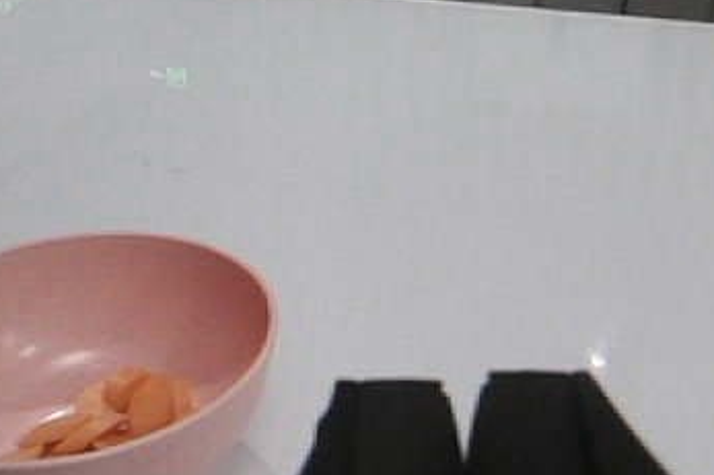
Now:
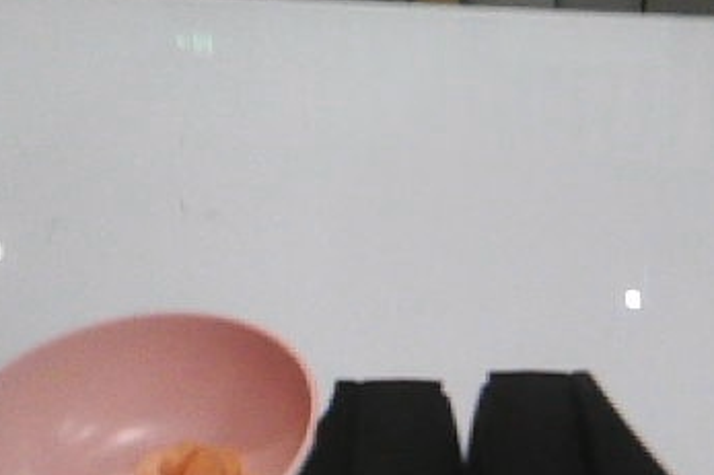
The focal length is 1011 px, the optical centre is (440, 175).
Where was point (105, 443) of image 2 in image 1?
[48, 364]
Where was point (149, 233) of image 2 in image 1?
[109, 181]
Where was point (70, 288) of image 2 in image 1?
[22, 228]
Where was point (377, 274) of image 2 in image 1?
[346, 228]
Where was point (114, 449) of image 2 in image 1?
[56, 371]
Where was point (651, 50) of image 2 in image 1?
[632, 41]
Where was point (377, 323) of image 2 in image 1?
[344, 273]
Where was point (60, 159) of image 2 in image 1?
[20, 110]
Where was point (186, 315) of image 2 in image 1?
[142, 238]
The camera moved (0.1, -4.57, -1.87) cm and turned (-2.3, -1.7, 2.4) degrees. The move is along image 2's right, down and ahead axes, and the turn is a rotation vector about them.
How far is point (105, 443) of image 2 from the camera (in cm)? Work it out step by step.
Same point in image 1: (48, 364)
Lens distortion: small
With the camera's turn undone = (48, 364) rotated by (2.3, 1.7, -2.4) degrees = (92, 336)
Disparity in y = 336 - 443 = -107 px
Pixels from centre = 336 - 175 = 161 px
Depth = (focal length * move down - pixels from centre * move ahead) / disparity = (1011 * (-4.57) - 161 * (-1.87)) / (-107) = (-4620.27 - (-301.07)) / (-107) = -4319.2 / (-107) = 40.4 cm
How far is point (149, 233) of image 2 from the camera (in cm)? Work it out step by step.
Same point in image 1: (109, 181)
Lens distortion: small
With the camera's turn undone = (109, 181) rotated by (2.3, 1.7, -2.4) degrees = (141, 154)
Disparity in y = 154 - 233 = -79 px
Pixels from centre = 154 - 175 = -21 px
Depth = (focal length * move down - pixels from centre * move ahead) / disparity = (1011 * (-4.57) - (-21) * (-1.87)) / (-79) = (-4620.27 - 39.27) / (-79) = -4659.54 / (-79) = 59.0 cm
